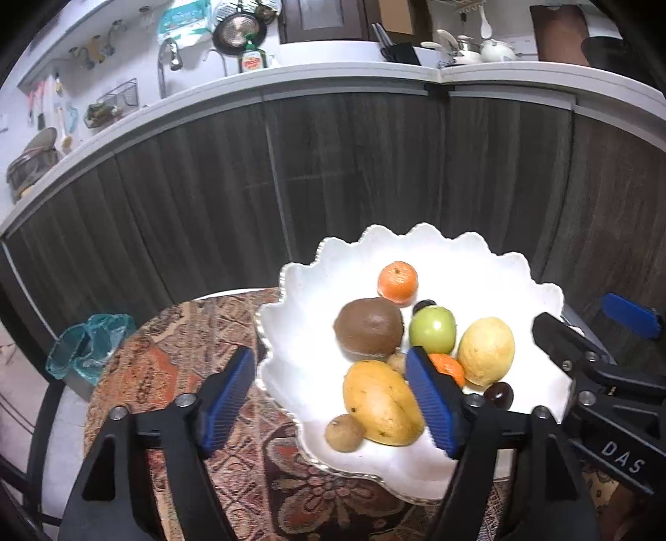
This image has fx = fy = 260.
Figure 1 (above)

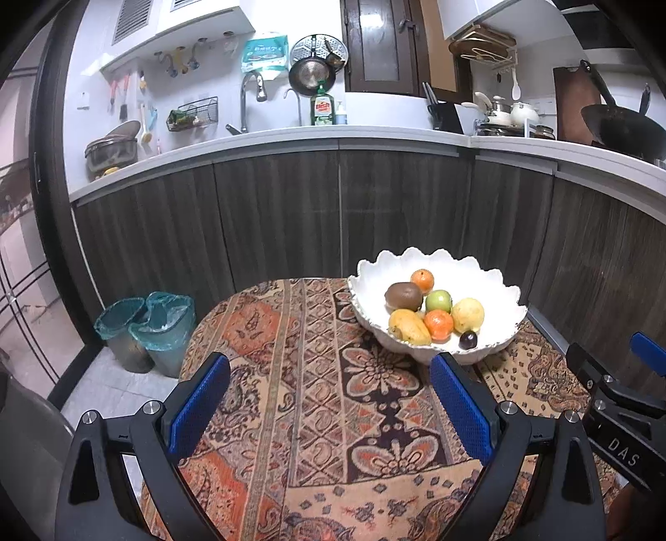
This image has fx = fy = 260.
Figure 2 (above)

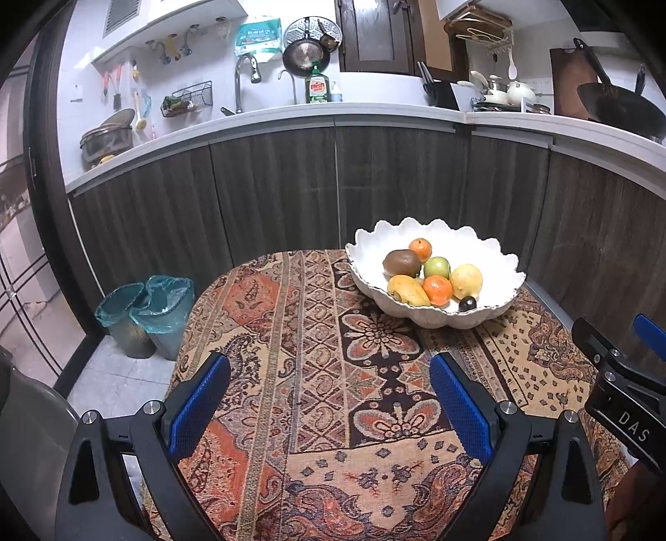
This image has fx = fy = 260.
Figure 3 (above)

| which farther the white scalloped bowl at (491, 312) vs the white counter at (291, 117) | the white counter |
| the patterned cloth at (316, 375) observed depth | 274 mm |
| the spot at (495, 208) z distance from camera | 595 mm |
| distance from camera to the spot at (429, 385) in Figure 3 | 251 mm |
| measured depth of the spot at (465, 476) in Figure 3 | 155 mm |
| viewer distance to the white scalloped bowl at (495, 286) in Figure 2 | 384 mm |
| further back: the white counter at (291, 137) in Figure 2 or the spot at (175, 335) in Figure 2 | the spot at (175, 335) in Figure 2 |
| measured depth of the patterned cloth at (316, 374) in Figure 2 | 311 mm |
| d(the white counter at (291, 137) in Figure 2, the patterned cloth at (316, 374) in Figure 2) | 642 mm |
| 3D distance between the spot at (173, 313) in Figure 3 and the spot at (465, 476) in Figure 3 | 940 mm |
